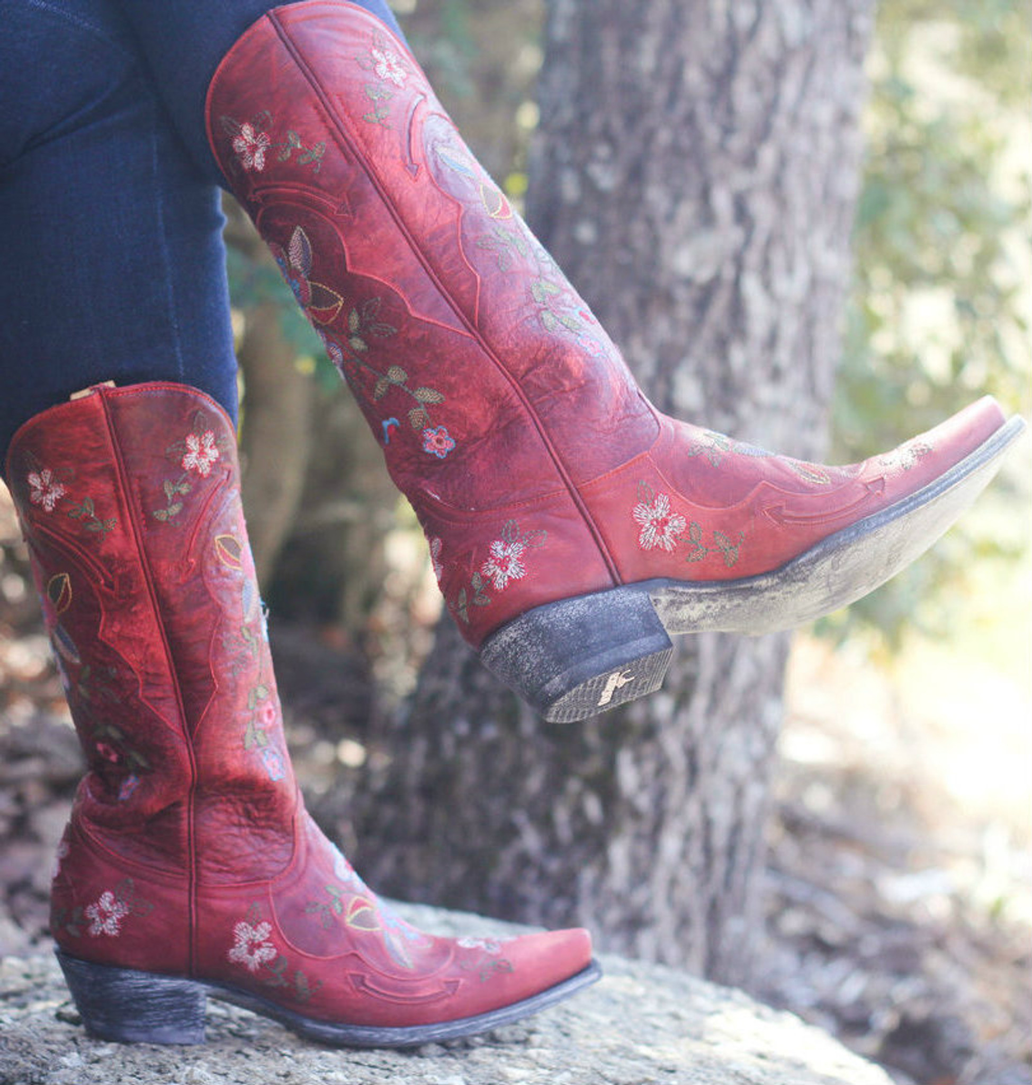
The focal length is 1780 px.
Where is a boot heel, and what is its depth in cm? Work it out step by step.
Location: (582, 654)
Edge pixels: (489, 669), (669, 637)
Size in pixels = √((669 - 489)² + (669 - 637)²) = 183 px
True size ≈ 9.1 cm
Depth = focal length × true size / size in pixels = 1780 × 9.1 / 183 = 88.5 cm
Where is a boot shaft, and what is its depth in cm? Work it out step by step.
Location: (155, 627)
Edge pixels: (103, 389), (212, 879)
Size in pixels = √((212 - 103)² + (879 - 389)²) = 502 px
True size ≈ 26.4 cm
Depth = focal length × true size / size in pixels = 1780 × 26.4 / 502 = 93.6 cm
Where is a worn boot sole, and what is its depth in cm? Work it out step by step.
Location: (186, 1010)
Edge pixels: (73, 997), (589, 984)
Size in pixels = √((589 - 73)² + (997 - 984)²) = 516 px
True size ≈ 28.3 cm
Depth = focal length × true size / size in pixels = 1780 × 28.3 / 516 = 97.6 cm
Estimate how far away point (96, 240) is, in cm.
88.9
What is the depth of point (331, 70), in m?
0.871
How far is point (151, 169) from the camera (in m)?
0.898
